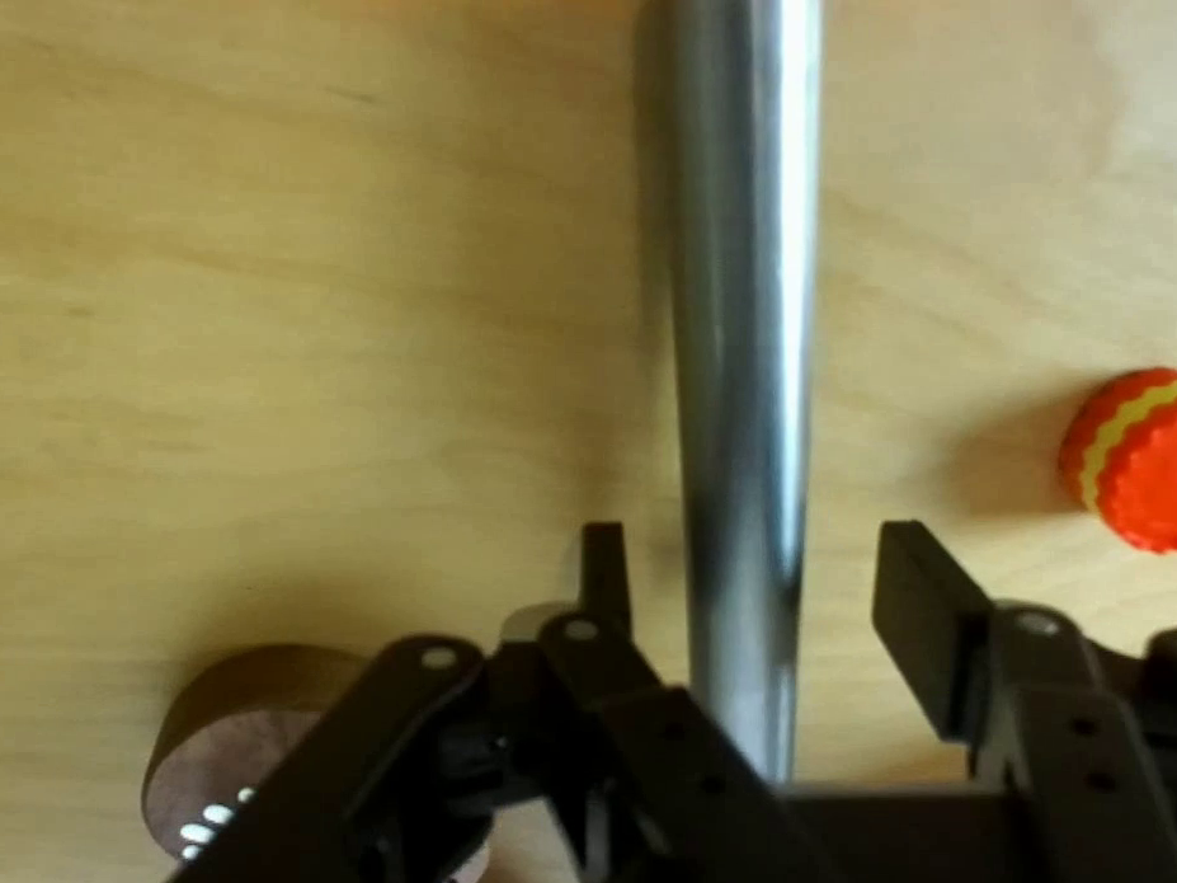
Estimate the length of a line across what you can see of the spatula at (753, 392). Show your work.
Actual size ≈ 2.0 cm
Edges: (678, 392), (808, 392)
Apparent size = 808 - 678 = 130 px
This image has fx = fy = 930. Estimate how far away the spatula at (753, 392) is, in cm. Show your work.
Depth = focal length × actual size / apparent size = 930 × 2.0 / 130 = 14.3 cm
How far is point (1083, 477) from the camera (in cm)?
17.7
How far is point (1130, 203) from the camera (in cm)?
16.2
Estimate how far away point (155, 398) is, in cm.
15.4
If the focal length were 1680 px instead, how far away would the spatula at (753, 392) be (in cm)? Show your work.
Depth = focal length × actual size / apparent size = 1680 × 2.0 / 130 = 25.8 cm
